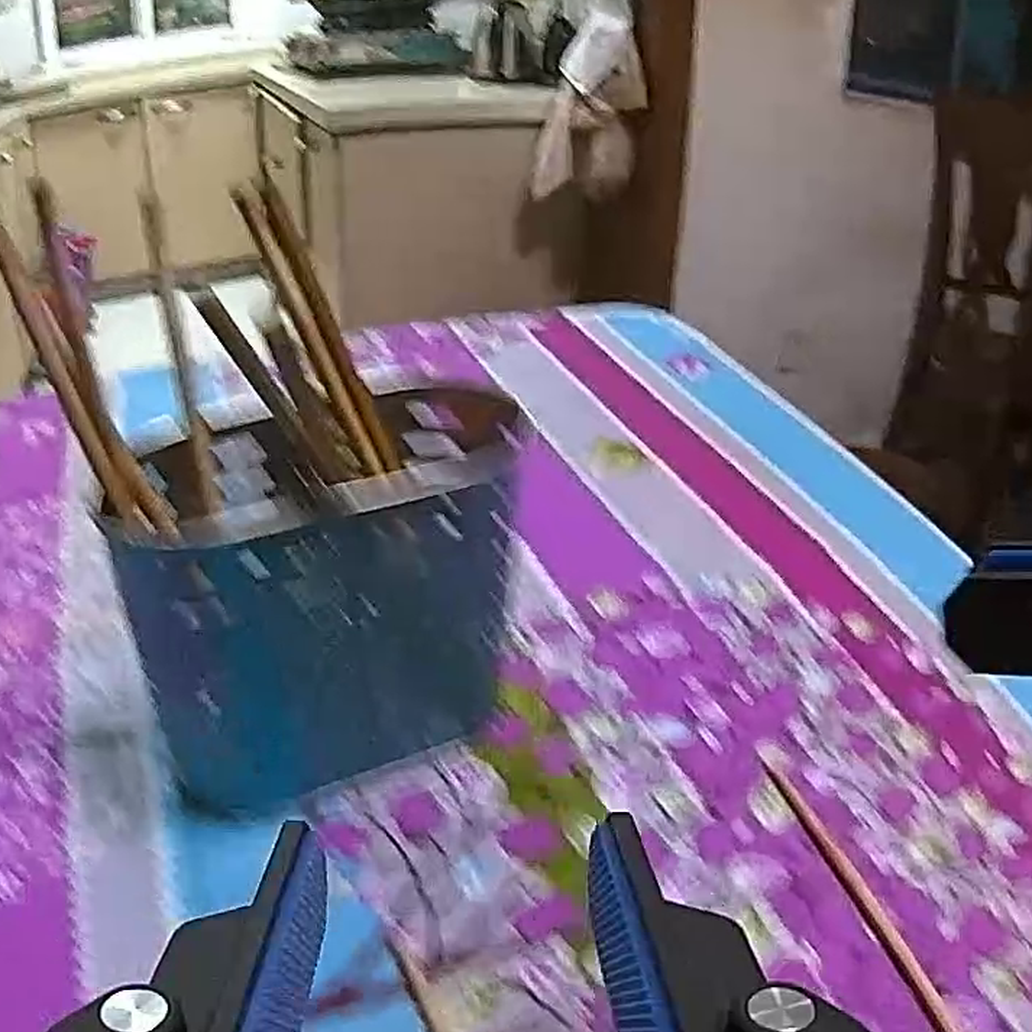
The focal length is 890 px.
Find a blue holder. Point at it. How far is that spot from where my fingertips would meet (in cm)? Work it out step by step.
Where the fingertips would meet: pixel (451, 839), depth: about 13.1 cm
Blue holder: pixel (323, 636), depth: about 30.1 cm
Ahead = object depth - fingertip depth = 30.1 - 13.1 = 17.0 cm
Right of the fingertips: about -4.4 cm
Down from the fingertips: about -2.5 cm
Total distance = sqrt(ahead^2 + right^2 + down^2) = sqrt(17.0^2 + (-4.4)^2 + (-2.5)^2) = 17.7 cm
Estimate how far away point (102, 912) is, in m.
0.310
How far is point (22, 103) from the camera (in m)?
2.461
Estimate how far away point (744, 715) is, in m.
0.395
